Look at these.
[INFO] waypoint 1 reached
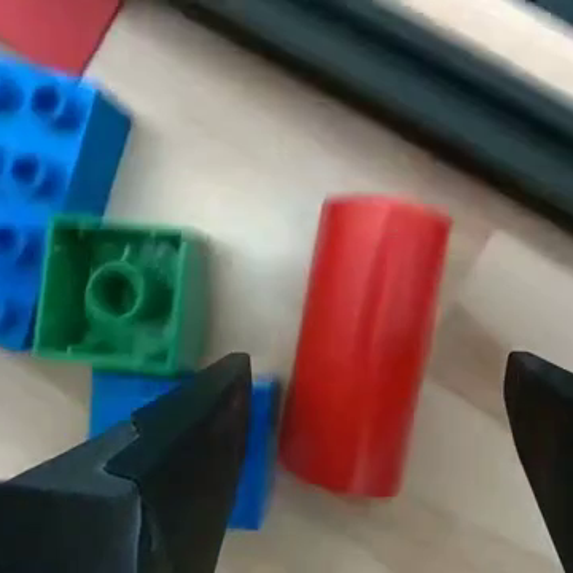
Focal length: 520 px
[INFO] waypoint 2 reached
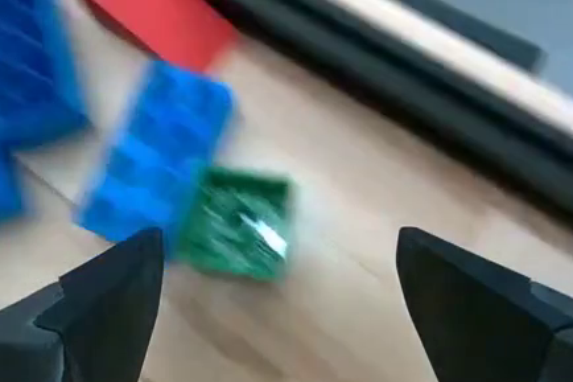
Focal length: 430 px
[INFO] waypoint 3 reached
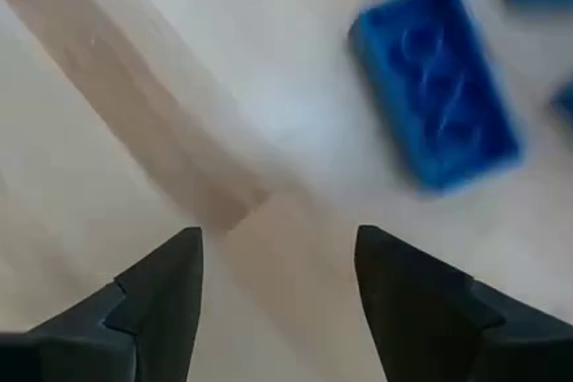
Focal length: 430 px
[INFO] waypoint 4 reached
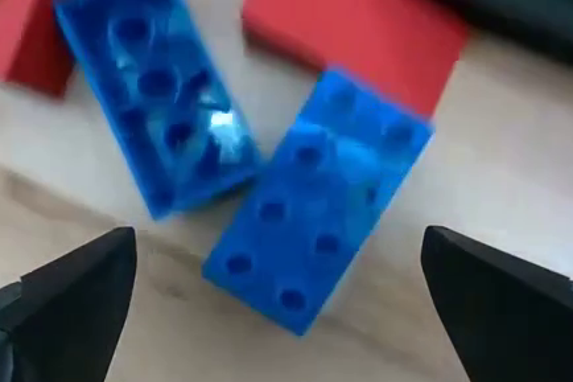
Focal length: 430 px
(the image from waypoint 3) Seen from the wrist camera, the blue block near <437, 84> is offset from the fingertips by 0.052 metres right.
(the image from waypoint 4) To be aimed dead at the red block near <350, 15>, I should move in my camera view up.
